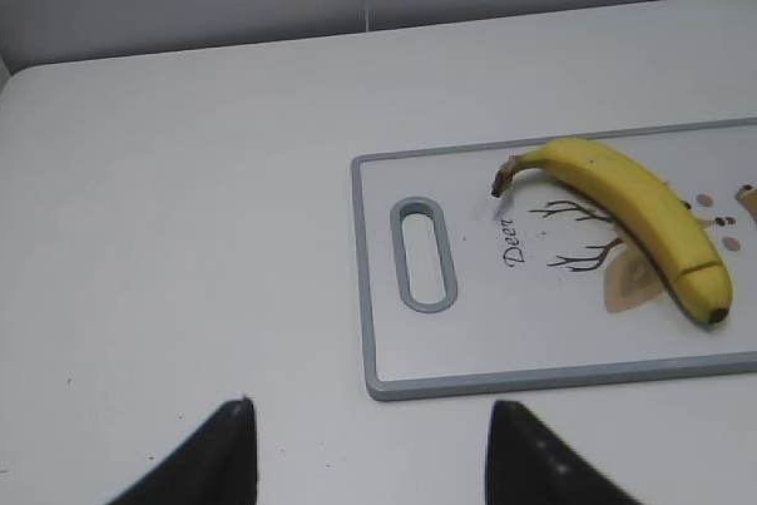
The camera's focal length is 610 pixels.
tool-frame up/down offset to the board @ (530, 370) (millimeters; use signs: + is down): 112
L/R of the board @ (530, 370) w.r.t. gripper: right
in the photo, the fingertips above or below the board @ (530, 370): below
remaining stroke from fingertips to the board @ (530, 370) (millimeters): 236
